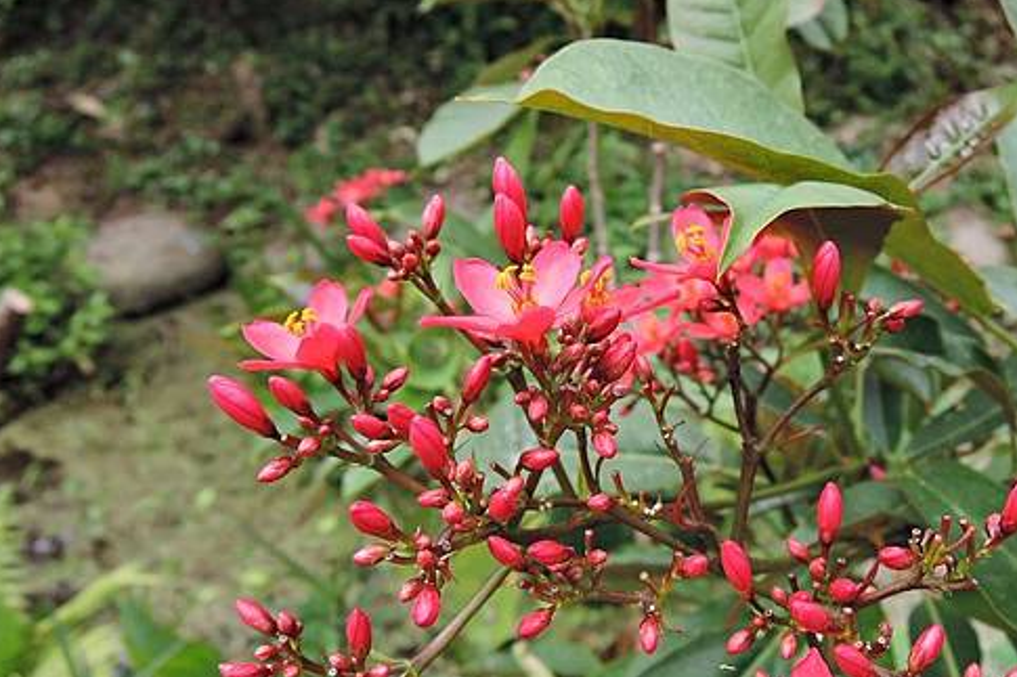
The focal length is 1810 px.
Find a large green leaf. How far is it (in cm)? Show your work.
Pixel: (697, 112)
Endpoints: (546, 61), (911, 195)
Apparent span = sqrt((911 - 546)**2 + (195 - 61)**2) = 389 px
Physical span ~ 6.3 cm
Depth = focal length * physical span / apparent span = 1810 * 6.3 / 389 = 29.3 cm
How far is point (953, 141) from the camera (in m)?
0.376
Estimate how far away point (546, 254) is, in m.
0.291
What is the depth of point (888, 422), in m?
0.396
